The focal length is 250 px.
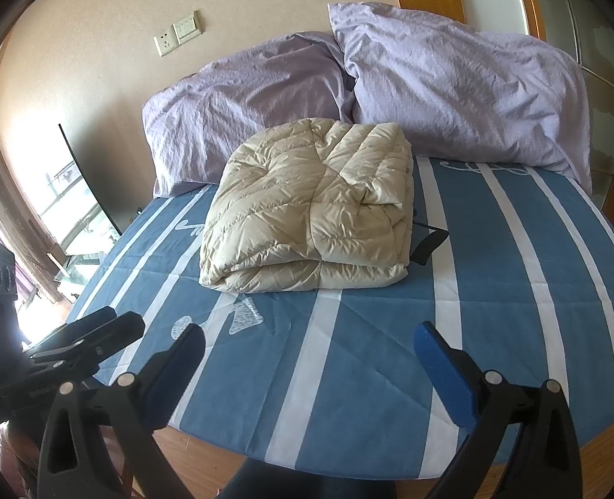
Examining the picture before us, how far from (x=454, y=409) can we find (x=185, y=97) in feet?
2.357

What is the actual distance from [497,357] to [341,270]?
163 millimetres

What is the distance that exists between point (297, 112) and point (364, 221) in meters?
0.356

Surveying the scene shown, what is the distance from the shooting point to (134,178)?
2.794 ft

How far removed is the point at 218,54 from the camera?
504mm

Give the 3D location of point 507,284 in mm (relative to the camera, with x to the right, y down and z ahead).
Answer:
(196, 32, 187)

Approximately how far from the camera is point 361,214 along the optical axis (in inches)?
9.25

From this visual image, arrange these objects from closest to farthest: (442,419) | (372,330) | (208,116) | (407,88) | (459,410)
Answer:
(459,410) → (442,419) → (372,330) → (407,88) → (208,116)

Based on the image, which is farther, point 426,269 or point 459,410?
point 426,269

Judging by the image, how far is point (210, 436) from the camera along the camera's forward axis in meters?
0.146

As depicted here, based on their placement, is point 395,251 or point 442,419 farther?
point 395,251

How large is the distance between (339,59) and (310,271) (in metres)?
0.484

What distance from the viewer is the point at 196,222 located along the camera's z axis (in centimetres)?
42.8

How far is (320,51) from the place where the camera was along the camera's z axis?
43.1 centimetres

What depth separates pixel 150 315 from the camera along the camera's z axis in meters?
0.268

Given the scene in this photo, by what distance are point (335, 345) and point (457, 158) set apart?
431 millimetres

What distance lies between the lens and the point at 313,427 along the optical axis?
0.145 meters

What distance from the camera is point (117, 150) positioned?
764mm

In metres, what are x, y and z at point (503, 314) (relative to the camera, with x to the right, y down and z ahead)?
(0.172, 0.056, 0.166)

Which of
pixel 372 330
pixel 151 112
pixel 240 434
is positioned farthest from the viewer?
pixel 151 112

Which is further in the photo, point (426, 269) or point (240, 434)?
point (426, 269)

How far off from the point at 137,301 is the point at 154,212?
13.34 inches

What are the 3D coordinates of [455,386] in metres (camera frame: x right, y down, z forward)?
(0.050, 0.046, 0.065)
